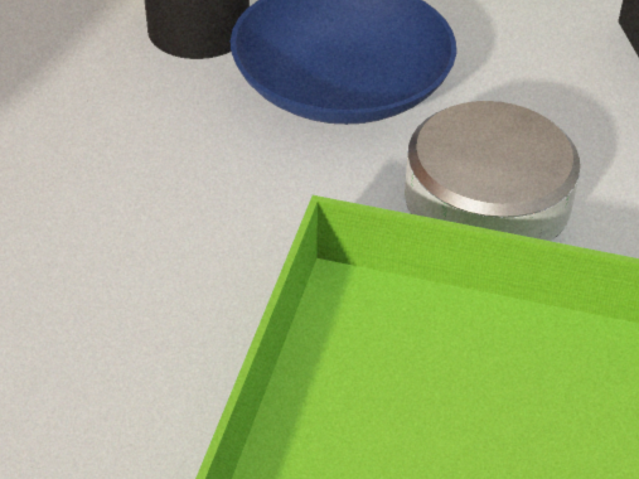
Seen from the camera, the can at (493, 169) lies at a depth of 57.4 cm.
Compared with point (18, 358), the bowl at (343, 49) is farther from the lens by 15.7 cm.
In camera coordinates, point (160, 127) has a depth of 64.8 cm.
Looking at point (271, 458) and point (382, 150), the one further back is point (382, 150).
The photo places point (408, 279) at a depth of 56.7 cm.
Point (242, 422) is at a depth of 48.8 cm.
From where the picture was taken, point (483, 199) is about 55.9 cm away.
